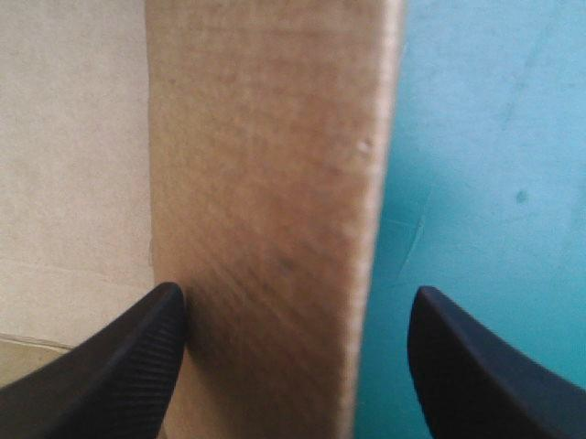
[request] In terms of distance to the camera, which is greater: the point at (325, 218) or the point at (15, 100)?
[reply] the point at (15, 100)
[request] The point at (325, 218) to the point at (568, 58), how far, in m?
[reply] around 0.128 m
[request] Next: depth of the point at (38, 182) minus depth of the point at (179, 291). [m]
[reply] around 0.071 m
[request] Range to the point at (526, 315), in m?
[reply] around 0.172 m
